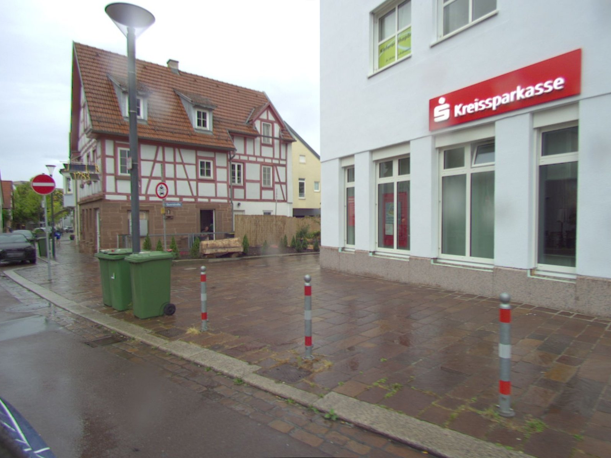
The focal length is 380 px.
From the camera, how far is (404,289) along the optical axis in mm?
8581

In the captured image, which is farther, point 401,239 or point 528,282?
point 401,239

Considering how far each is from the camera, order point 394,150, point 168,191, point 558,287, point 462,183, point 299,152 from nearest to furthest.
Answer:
1. point 558,287
2. point 462,183
3. point 394,150
4. point 168,191
5. point 299,152

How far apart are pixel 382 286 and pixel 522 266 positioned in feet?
12.1

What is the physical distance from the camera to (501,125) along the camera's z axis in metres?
6.73

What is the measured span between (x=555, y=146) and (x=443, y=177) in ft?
7.40

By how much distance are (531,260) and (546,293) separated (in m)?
0.56

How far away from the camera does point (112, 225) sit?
17424mm

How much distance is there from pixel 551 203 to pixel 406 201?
3611 millimetres

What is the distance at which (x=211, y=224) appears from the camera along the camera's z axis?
21702 mm

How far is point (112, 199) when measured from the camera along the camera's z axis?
17.4 meters

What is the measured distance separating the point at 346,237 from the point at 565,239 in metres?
6.02

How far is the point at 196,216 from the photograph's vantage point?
19959mm

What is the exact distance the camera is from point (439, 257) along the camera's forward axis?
831cm

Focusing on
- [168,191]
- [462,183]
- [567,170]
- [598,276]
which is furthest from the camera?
[168,191]

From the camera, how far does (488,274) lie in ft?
22.8

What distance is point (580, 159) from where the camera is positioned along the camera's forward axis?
5661 mm

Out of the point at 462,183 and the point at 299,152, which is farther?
the point at 299,152

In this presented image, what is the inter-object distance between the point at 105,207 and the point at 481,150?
1578 centimetres

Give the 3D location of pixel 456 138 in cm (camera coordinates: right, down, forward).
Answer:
(308, -179, 771)

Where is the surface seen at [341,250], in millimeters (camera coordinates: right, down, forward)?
(1049, 628, 11182)

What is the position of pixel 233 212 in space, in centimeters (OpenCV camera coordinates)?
(-405, -90, 2141)
